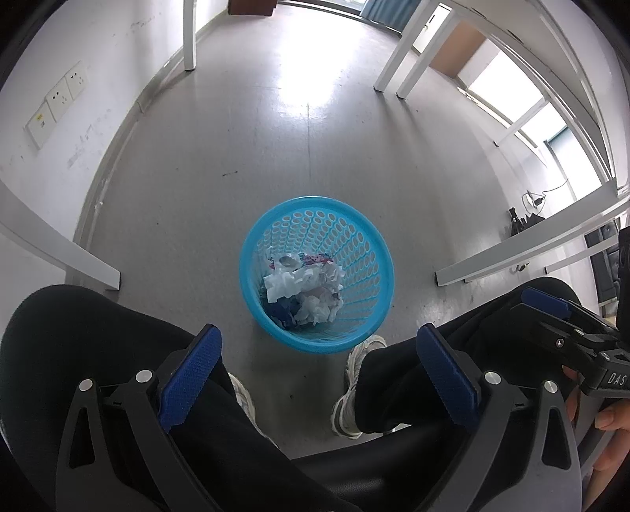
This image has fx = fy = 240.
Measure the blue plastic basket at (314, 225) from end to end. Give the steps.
Physical size ≈ 27.0 cm
Edges: (275, 206), (357, 343)
Size in the image = √((357 - 275)² + (343 - 206)²) = 160 px
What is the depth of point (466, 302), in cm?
78.6
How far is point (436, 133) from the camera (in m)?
1.110
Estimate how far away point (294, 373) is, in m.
0.560
